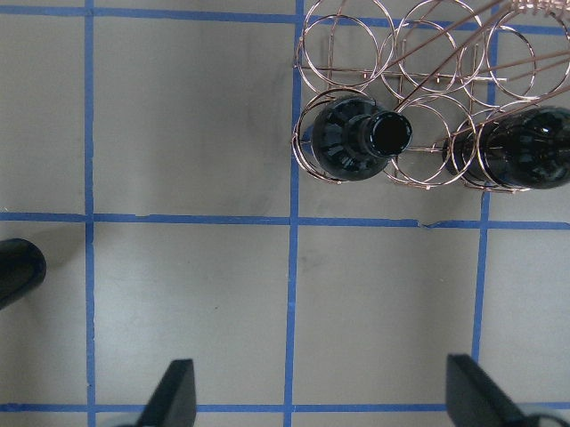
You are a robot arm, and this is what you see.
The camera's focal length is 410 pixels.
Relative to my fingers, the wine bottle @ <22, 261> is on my left.
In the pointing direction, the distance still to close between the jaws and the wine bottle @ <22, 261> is 11.4 in.
